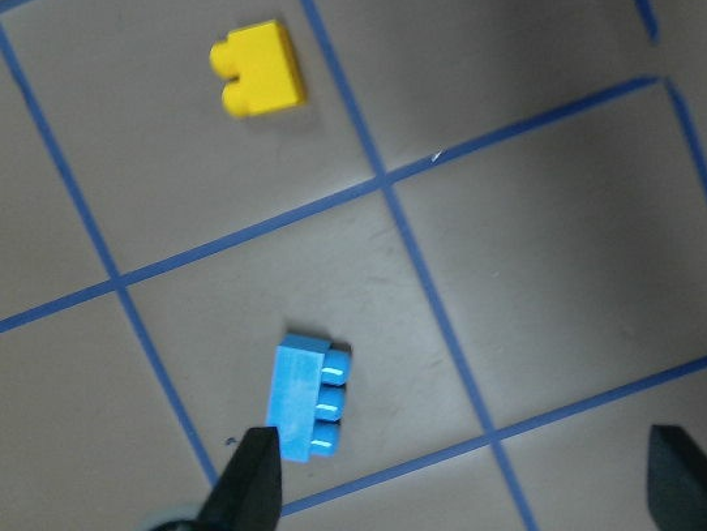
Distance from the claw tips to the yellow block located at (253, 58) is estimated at 36 centimetres.
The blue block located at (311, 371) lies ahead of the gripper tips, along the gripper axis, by 31 centimetres.
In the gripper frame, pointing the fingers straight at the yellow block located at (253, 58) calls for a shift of 14 centimetres left and 14 centimetres up.
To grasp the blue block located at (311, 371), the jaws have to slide left.
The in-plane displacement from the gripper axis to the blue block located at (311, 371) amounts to 10 centimetres left and 10 centimetres down.
